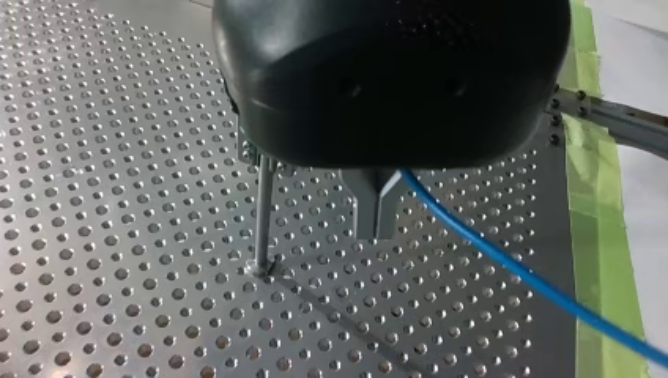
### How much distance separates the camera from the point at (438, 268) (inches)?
Roughly 14.0in.

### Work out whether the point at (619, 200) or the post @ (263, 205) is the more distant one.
The point at (619, 200).

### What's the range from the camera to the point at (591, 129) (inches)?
Roughly 19.1in.

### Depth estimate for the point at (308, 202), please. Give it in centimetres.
Roughly 37.6cm.

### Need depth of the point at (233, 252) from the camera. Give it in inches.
Roughly 13.4in.

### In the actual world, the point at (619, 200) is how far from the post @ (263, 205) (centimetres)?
Roughly 33.1cm.

